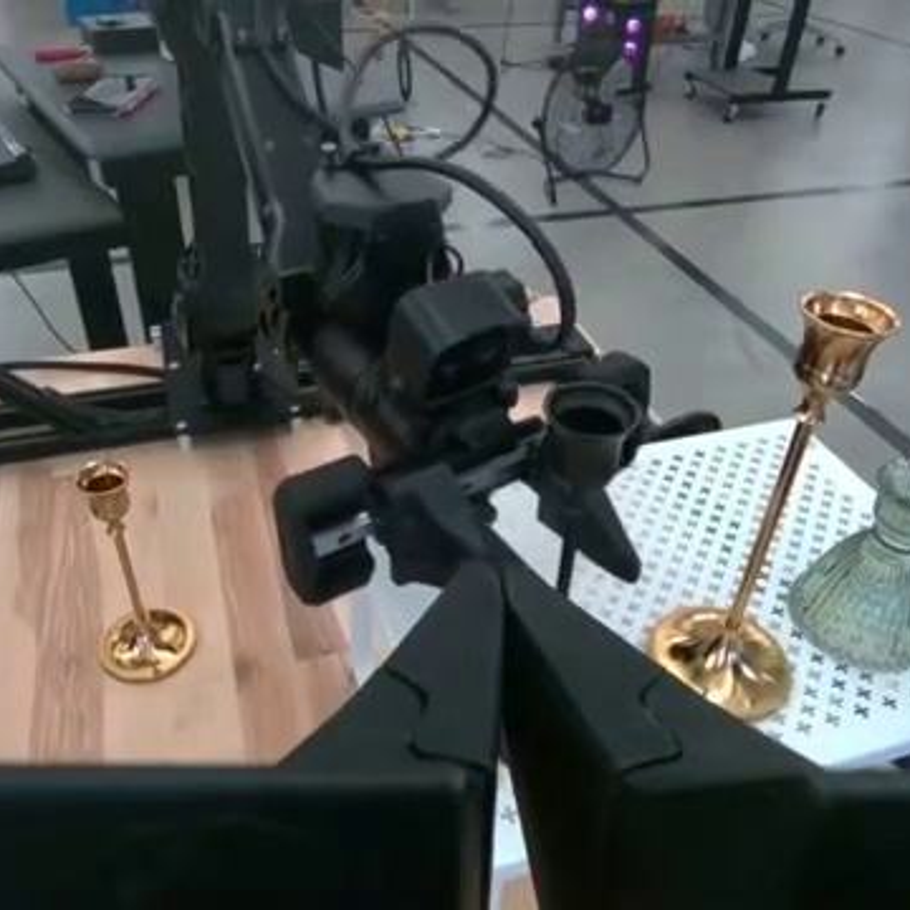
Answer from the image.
Question: If someone blew on the tall gold holder at (721,663) from the side facing the middle of the photo, which way would it drift in the image, left or right?
Answer: right

Question: Which way should the tall gold holder at (721,663) slide to get farther from the centre of the photo, left or right?
Answer: right

